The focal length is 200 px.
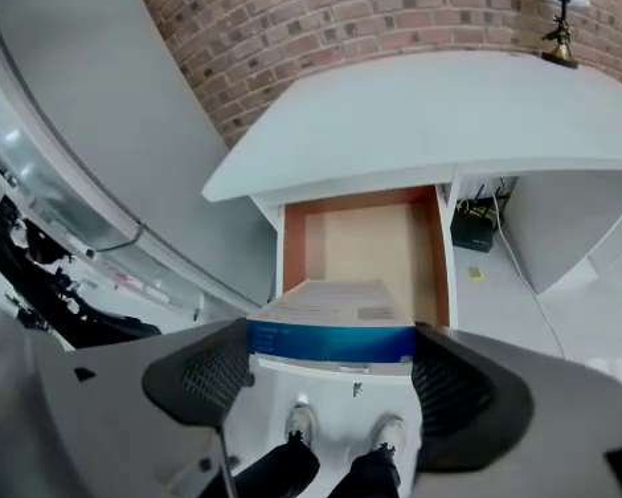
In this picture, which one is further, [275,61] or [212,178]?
[275,61]

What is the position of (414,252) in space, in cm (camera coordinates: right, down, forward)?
(21.1, 1.1, 37.5)

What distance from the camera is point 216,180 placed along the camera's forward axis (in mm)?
254

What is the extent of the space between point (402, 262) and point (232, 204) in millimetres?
686

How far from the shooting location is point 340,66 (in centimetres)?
49.1

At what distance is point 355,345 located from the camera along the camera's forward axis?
0.08 m

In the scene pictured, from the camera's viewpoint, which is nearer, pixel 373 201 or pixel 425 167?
pixel 425 167

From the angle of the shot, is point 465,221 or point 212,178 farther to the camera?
point 465,221

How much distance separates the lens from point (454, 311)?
24.8 cm

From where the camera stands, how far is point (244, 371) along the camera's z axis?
0.09m

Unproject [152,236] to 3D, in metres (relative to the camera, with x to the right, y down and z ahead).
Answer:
(-0.433, -0.022, 0.475)

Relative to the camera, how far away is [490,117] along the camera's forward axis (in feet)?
0.49

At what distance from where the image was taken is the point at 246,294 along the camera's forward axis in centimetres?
82.6

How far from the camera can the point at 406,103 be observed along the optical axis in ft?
0.72

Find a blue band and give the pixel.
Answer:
(331,342)

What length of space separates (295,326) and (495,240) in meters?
1.02

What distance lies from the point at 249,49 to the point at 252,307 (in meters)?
0.98

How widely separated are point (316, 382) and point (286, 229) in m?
0.63

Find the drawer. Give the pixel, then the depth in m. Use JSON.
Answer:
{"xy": [364, 244], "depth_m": 0.413}
